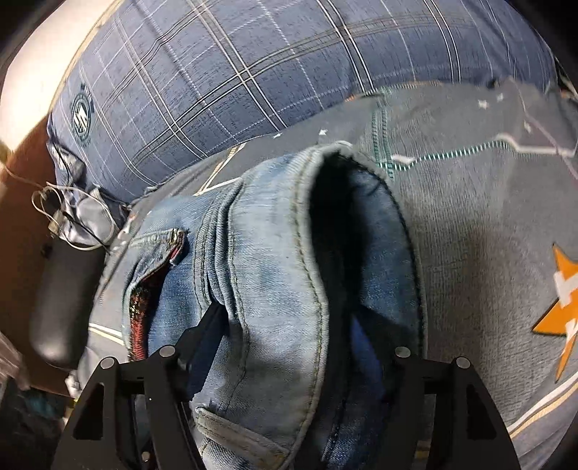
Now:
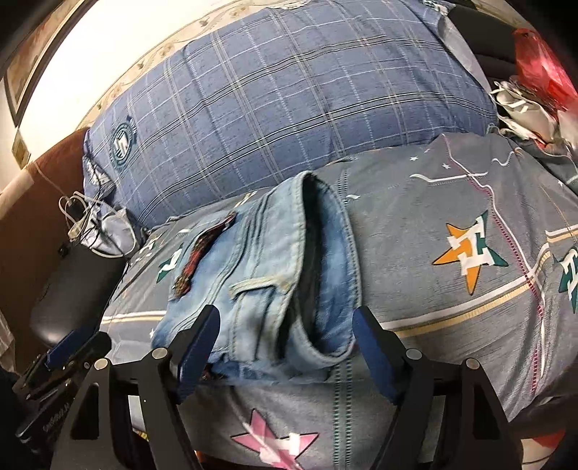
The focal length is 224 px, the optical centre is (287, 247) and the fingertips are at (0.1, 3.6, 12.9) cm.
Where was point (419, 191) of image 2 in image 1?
[511, 168]
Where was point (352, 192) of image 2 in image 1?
[399, 151]
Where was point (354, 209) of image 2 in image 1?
[408, 187]
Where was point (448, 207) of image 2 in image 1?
[549, 212]
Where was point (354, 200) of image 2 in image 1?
[406, 168]
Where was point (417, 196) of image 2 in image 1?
[510, 177]
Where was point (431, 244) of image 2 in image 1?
[536, 286]
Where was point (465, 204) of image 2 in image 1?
[570, 210]
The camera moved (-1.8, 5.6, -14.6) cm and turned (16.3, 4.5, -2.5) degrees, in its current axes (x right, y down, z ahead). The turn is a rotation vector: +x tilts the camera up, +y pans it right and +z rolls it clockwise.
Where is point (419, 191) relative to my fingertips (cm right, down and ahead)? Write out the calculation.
In image 1: (511, 168)
Lens distortion: too large to triangulate
Depth ≈ 26.7 cm
Right of the camera ≈ 18.5 cm
Down from the camera ≈ -7.8 cm
From the fingertips = (right, down, depth) − fingertips = (18.5, -7.8, 26.7) − (0.1, 3.6, 12.9) = (18.4, -11.4, 13.8) cm
Between the fingers? no
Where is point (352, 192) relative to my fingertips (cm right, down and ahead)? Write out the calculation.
In image 1: (399, 151)
Lens distortion: too large to triangulate
Depth ≈ 32.3 cm
Right of the camera ≈ 9.9 cm
Down from the camera ≈ -8.3 cm
From the fingertips = (right, down, depth) − fingertips = (9.9, -8.3, 32.3) − (0.1, 3.6, 12.9) = (9.8, -11.9, 19.4) cm
Between the fingers? no
